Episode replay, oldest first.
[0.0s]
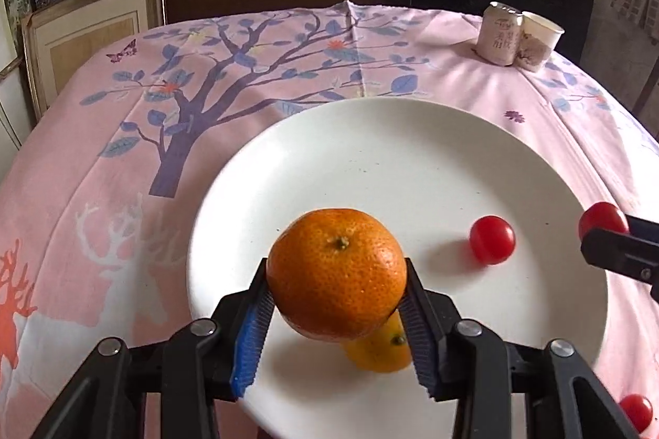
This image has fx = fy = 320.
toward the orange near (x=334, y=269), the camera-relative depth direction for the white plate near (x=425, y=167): closer
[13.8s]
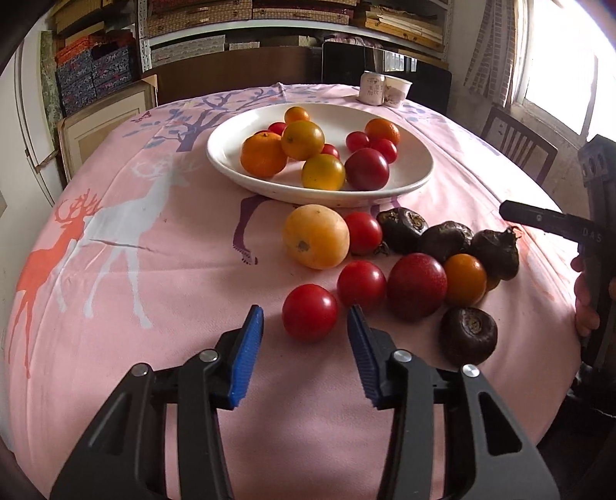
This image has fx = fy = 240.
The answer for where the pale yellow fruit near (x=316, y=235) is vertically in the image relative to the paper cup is down.
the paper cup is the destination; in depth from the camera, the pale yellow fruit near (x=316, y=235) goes farther
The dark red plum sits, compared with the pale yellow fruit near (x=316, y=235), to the right in the photo.
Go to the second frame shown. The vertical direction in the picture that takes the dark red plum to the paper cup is up.
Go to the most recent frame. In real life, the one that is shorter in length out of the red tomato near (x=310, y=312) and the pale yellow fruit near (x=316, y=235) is the red tomato.
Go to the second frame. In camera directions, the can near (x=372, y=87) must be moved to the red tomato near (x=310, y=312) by 6.5 inches left, 17.4 inches down and 14.0 inches back.
